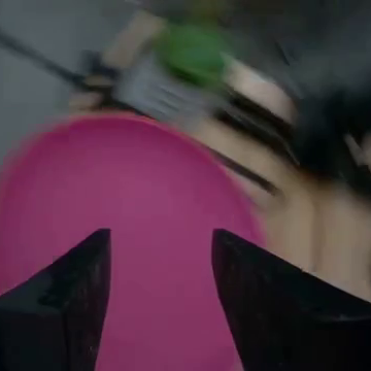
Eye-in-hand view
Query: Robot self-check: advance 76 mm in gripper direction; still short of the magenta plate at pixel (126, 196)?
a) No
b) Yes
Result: b
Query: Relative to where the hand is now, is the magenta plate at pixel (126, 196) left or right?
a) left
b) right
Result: a
